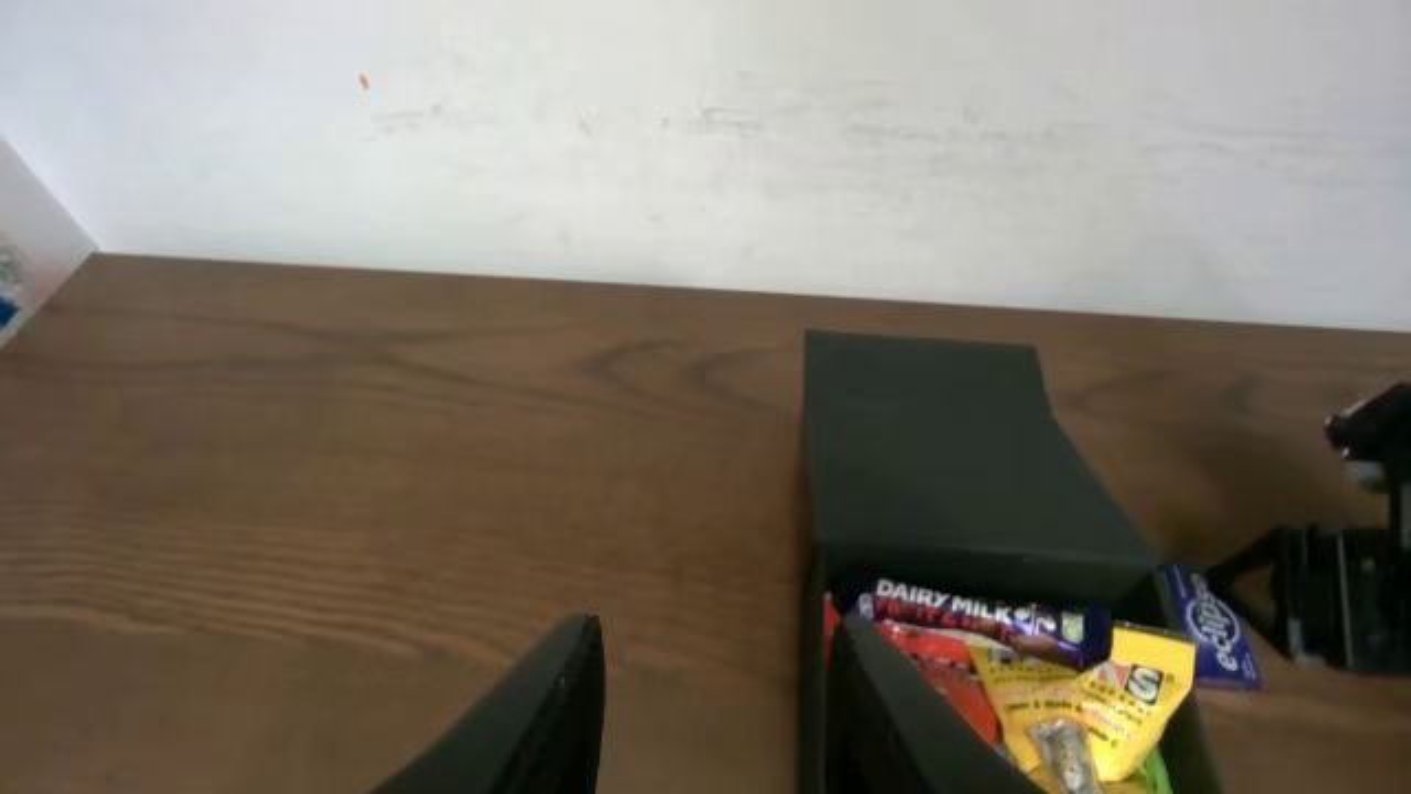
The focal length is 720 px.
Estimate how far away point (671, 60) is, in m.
0.541
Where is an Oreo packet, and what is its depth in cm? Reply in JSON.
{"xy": [1226, 669], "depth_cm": 42.7}
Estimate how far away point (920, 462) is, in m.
0.501
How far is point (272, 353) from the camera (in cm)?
61.4
